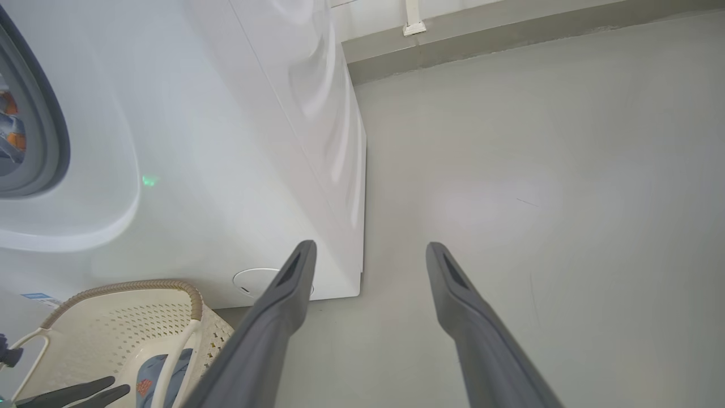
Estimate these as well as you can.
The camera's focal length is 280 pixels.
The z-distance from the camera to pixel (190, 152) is 20.5 cm.
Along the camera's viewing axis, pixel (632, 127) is 47.7 cm out.
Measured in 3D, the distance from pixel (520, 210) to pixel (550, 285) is 12.7 cm.
